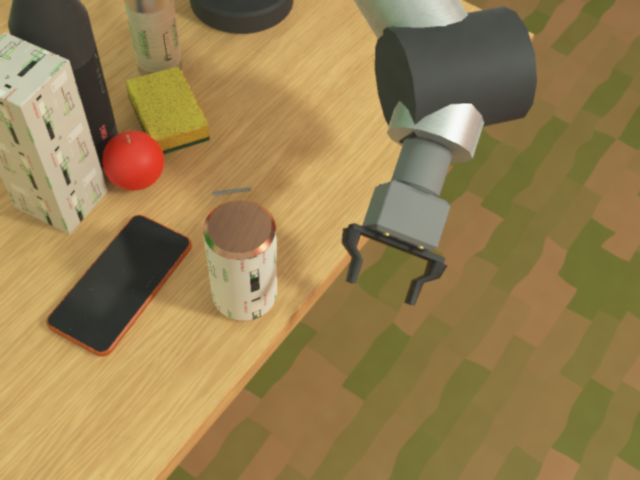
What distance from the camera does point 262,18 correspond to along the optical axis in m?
1.032

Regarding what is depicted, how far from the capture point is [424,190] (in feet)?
2.339

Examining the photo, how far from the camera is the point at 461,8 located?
0.725 metres

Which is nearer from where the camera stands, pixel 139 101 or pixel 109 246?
pixel 109 246

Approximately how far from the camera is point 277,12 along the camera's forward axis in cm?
104.1

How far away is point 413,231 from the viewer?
70.8cm

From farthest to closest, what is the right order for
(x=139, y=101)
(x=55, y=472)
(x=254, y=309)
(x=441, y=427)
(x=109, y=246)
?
(x=441, y=427), (x=139, y=101), (x=109, y=246), (x=254, y=309), (x=55, y=472)

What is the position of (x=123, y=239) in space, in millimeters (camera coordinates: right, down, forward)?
(-208, -1, 852)

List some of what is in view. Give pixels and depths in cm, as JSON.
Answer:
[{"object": "can", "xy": [241, 259], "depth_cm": 71.4}, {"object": "phone", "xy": [119, 285], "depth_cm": 82.1}]

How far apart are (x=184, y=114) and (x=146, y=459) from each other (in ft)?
1.303

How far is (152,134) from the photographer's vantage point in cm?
91.0

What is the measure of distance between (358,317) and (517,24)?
1024 millimetres

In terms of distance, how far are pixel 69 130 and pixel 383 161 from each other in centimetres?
35.3

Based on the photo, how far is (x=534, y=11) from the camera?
7.326ft

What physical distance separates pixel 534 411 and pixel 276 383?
0.505 m

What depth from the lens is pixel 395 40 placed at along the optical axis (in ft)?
2.310

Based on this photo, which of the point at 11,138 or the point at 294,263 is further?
the point at 294,263

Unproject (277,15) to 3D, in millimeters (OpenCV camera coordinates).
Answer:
(-55, -291, 1045)
